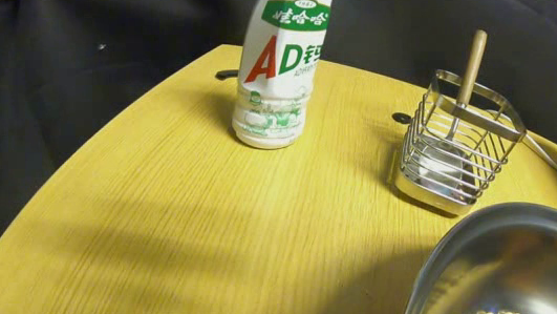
Operator: Does the pot located at 548,287 appear closer to the camera than the spot at 376,5 in this picture?
Robot: yes
Operator: How far does the camera sit from the spot at 496,48 (centimeters)?
Robot: 52.1
Operator: depth of the spot at 279,186
Report lengths in centimeters.
Robot: 25.1
Operator: The spot at 421,288 is how far from the camera (centimeters)?
Robot: 12.0
Operator: How much depth separates the spot at 254,250 from the spot at 405,127 (centimeters)?
Robot: 17.4
Operator: The spot at 295,215 is how far from the camera (centimeters)?
Robot: 22.8
Operator: Tell me how far it is between the spot at 295,215 and the pot located at 548,287. Report lengths in centimeters.
Robot: 19.9
Operator: Work out how far the spot at 405,127 is from the spot at 496,48. Report lengths in centimeters.
Robot: 36.2
